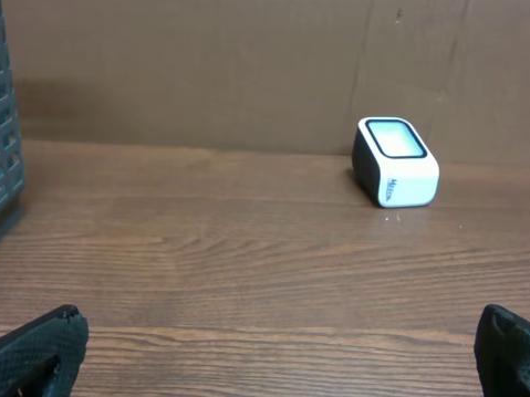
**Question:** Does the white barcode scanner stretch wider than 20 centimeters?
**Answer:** No

